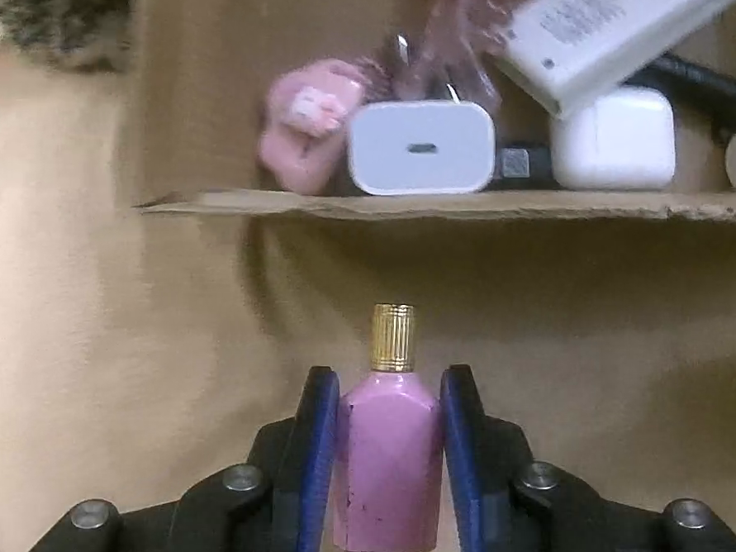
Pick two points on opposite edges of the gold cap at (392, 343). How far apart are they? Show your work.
True span ≈ 1.5 cm
Opposite edges: (392, 371), (393, 304)
Span in pixels = sqrt((393 - 392)^2 + (371 - 304)^2) = 67 px
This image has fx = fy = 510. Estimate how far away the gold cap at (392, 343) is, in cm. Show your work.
Distance from the camera = focal length * true span / span in pixels = 510 * 1.5 / 67 = 11.4 cm
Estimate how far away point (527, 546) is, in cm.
6.6
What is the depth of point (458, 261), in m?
0.18
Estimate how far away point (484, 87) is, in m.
0.19
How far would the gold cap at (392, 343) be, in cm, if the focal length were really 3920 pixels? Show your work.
Distance from the camera = focal length * true span / span in pixels = 3920 * 1.5 / 67 = 87.8 cm
